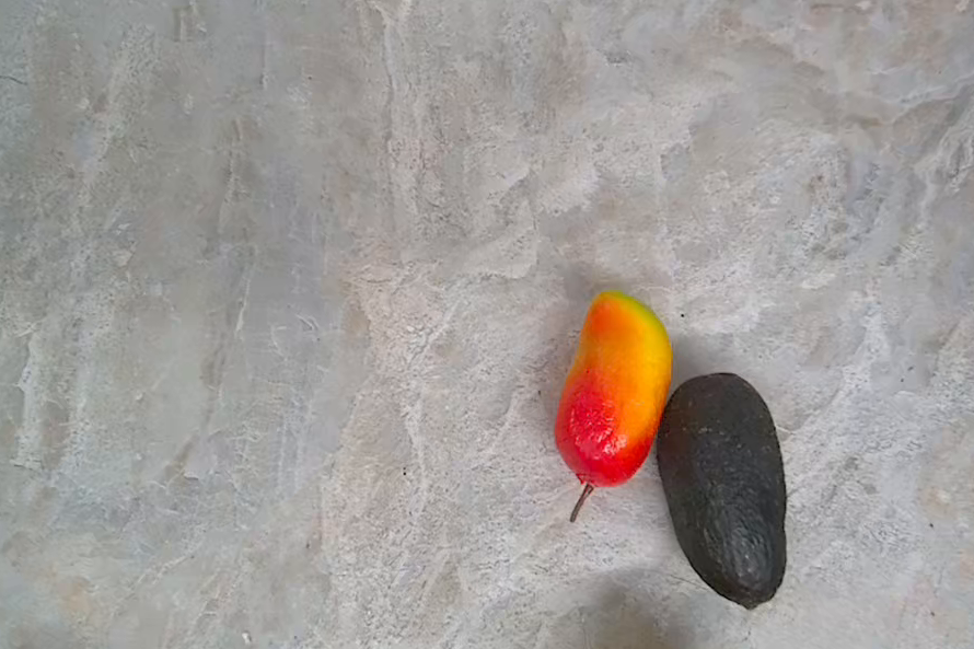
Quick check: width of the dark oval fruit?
About 0.049m.
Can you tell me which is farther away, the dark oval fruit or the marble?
The marble.
